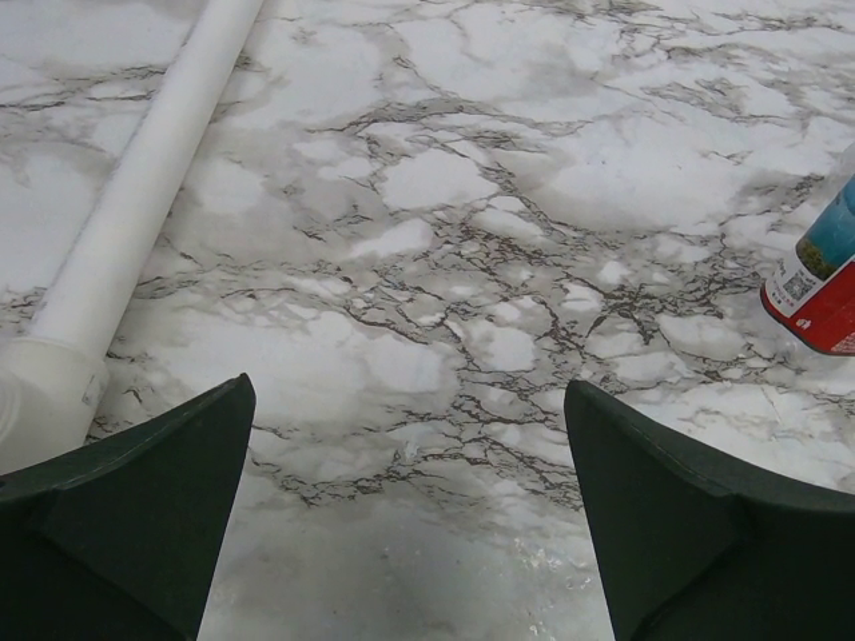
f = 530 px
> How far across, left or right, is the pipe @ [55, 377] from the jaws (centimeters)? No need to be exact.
11 cm left
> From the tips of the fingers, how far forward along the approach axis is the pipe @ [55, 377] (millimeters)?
13 mm
